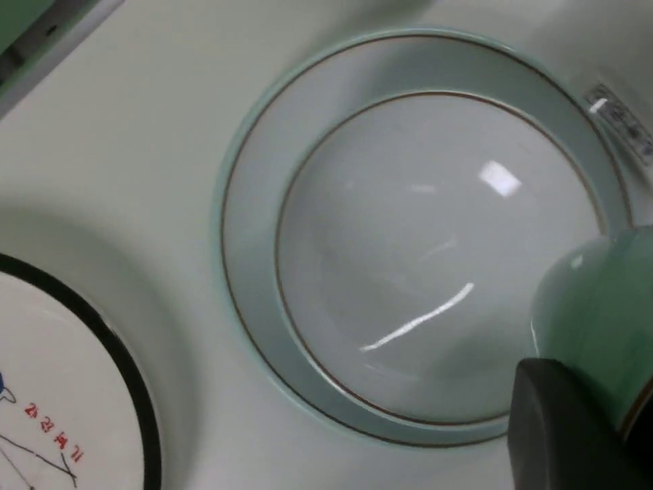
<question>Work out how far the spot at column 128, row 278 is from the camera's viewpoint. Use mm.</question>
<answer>Depth: 285 mm.</answer>
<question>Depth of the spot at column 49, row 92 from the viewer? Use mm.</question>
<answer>It's 291 mm away.</answer>
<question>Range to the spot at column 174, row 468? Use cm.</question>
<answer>It's 28.1 cm away.</answer>
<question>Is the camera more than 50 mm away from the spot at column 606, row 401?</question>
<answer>Yep.</answer>
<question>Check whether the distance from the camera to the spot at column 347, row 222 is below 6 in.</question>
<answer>Nope.</answer>
